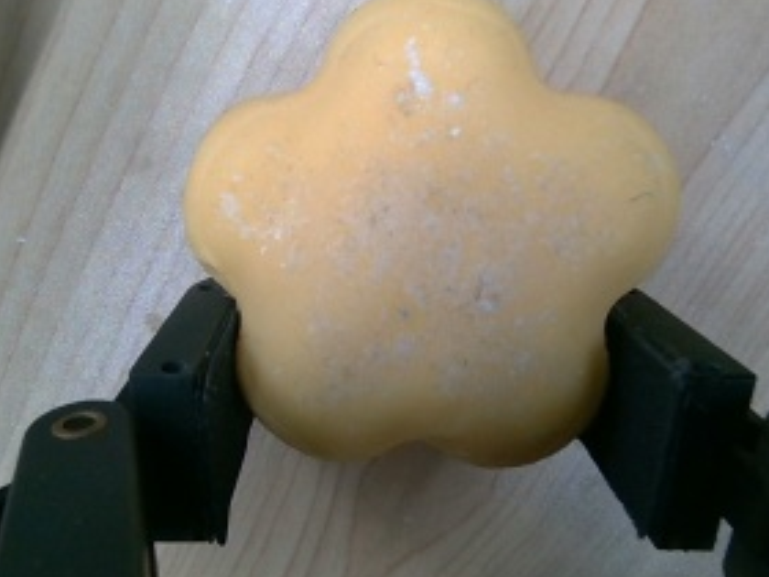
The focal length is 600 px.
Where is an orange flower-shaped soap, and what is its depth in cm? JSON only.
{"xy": [432, 204], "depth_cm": 6.4}
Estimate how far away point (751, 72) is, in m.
0.10
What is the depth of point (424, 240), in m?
0.06
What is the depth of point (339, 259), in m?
0.07
